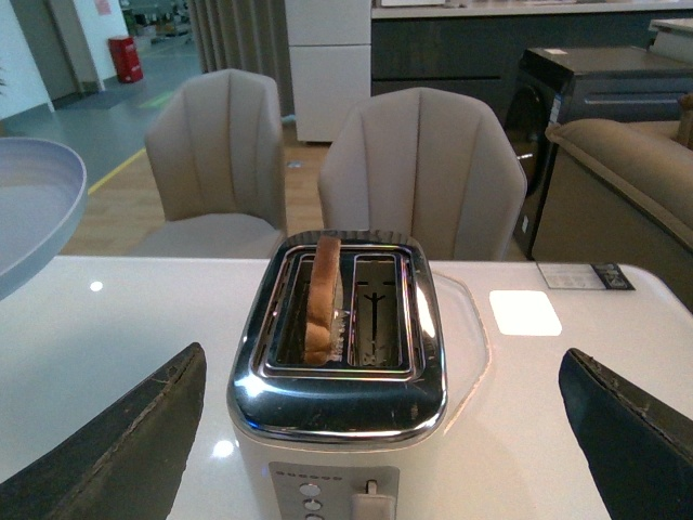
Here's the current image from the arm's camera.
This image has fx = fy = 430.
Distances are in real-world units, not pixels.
If I drew a straight line from the spot at pixel (358,298) to the spot at pixel (313,476), how long would it be? Reply in plain English.
Answer: 20.1 centimetres or so.
Estimate the camera's range to the bread @ (323,298). Reply in plain English.
Answer: That's 32.2 centimetres.
Distance of the spot at pixel (194,109) relative to the bread @ (323,298)? Reply in plain English.
Answer: It's about 124.2 centimetres.
Farther one, the spot at pixel (313,476) or the spot at pixel (358,298)? Reply in plain English.
Answer: The spot at pixel (358,298), I'd say.
